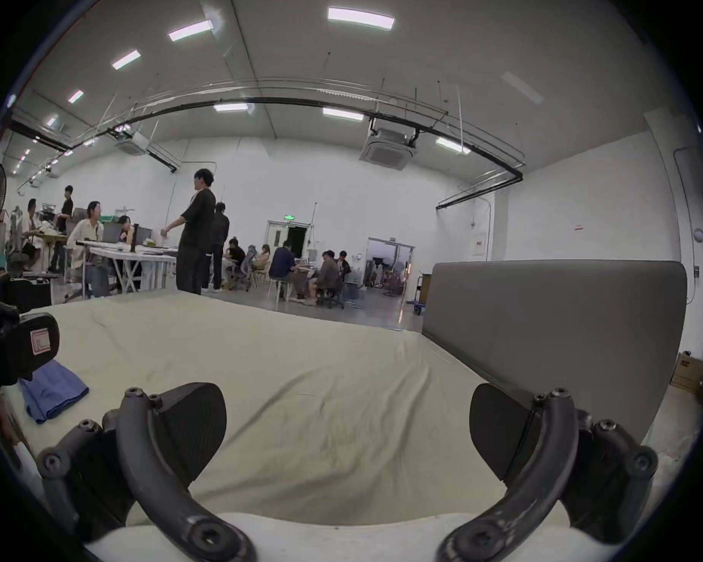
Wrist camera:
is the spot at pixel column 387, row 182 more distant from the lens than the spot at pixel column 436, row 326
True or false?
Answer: true
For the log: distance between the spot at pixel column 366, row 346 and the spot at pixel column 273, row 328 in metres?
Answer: 0.48 meters
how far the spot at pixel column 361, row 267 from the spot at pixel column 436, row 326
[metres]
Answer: 6.17 meters
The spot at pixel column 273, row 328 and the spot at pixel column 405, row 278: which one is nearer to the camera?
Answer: the spot at pixel column 273, row 328
